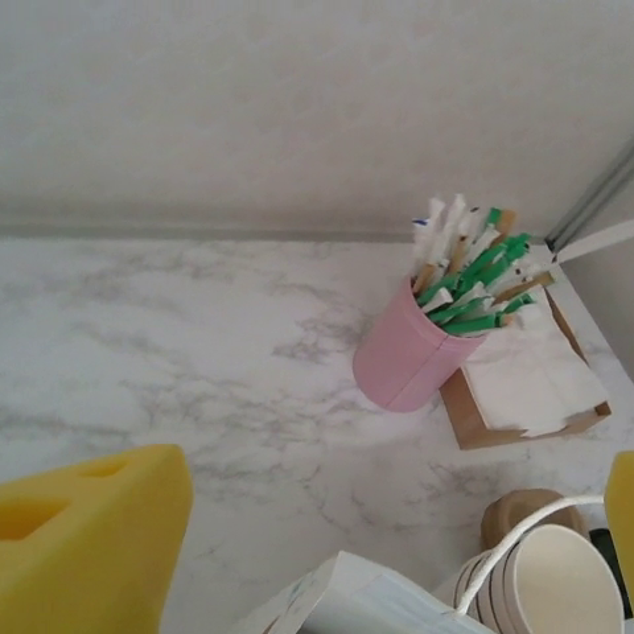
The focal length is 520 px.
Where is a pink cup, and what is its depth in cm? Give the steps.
Pixel: (406, 357)
Opposite edges: (372, 326), (444, 381)
Size in the image = √((444 − 372)² + (381 − 326)²) = 91 px
Actual size ≈ 9.7 cm
Depth = focal length × actual size ÷ size in the image = 520 × 9.7 ÷ 91 = 55.4 cm
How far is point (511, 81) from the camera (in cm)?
62.6
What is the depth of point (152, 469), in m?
0.082
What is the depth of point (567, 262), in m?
0.982
